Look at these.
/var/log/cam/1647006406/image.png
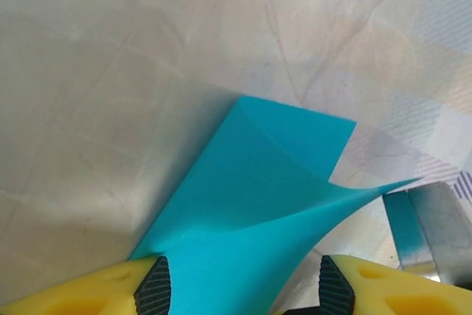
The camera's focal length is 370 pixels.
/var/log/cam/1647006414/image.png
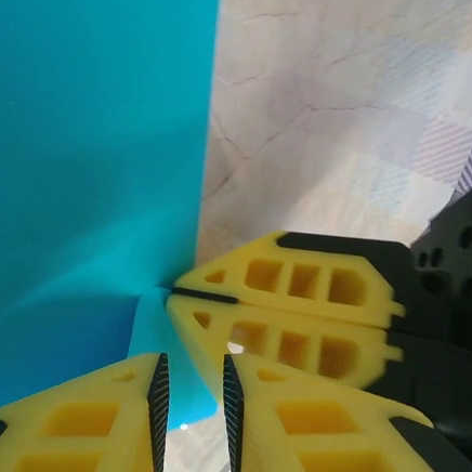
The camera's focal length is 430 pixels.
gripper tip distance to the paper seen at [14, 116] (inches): 2.5
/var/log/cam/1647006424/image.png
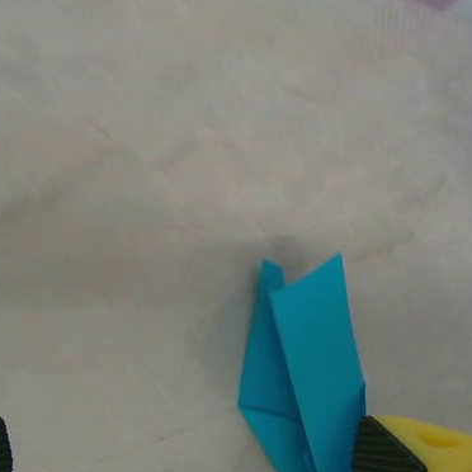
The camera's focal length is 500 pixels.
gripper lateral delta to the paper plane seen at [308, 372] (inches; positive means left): -3.2
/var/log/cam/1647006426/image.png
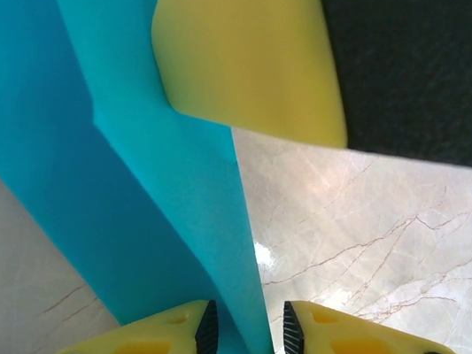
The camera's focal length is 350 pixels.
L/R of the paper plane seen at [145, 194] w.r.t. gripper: left
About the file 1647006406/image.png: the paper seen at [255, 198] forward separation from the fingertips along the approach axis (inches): 0.9
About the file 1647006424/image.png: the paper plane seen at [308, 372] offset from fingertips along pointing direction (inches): 7.0
